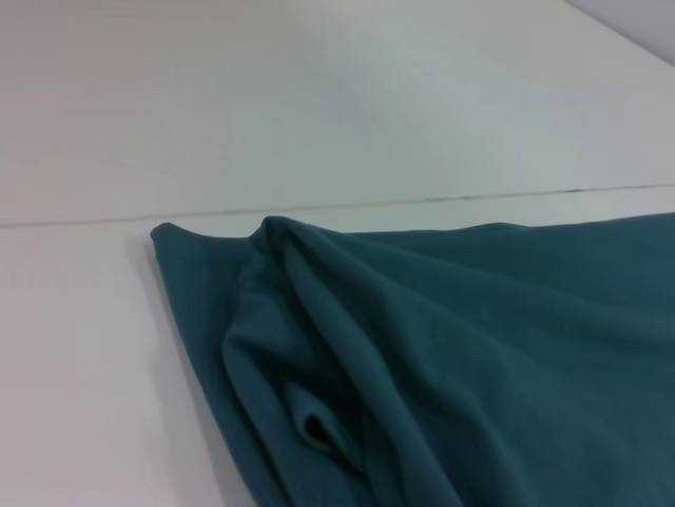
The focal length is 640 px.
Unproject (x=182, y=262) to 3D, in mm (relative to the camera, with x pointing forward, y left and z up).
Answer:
(330, 76, -2)

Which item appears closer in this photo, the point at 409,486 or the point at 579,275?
the point at 409,486

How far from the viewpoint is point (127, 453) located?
0.240 meters

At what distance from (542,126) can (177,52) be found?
339 millimetres

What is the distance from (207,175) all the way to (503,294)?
19.3cm

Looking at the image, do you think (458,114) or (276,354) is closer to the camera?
(276,354)

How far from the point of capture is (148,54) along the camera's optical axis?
519mm

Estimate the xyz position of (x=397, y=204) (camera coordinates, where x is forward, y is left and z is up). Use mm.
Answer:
(432, -45, 36)

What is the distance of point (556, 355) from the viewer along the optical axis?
33.5 centimetres

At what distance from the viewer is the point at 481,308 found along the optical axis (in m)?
0.350

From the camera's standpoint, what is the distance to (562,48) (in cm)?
84.7

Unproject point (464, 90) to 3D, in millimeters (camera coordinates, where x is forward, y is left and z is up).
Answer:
(638, -132, 166)

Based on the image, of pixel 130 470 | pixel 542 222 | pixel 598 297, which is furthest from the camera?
pixel 542 222

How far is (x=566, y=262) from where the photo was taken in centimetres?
41.3

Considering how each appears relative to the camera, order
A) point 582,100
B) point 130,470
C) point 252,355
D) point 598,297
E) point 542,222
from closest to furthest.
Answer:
point 130,470
point 252,355
point 598,297
point 542,222
point 582,100

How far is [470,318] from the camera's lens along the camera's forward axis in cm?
34.2

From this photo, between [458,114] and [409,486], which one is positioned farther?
[458,114]

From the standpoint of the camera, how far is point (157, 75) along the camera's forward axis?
0.492 metres

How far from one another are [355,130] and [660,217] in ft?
0.814

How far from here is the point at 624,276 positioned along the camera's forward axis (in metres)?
0.413

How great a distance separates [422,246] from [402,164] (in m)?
0.115

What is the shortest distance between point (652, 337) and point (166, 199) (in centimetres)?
28.5

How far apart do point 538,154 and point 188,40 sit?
1.044 ft
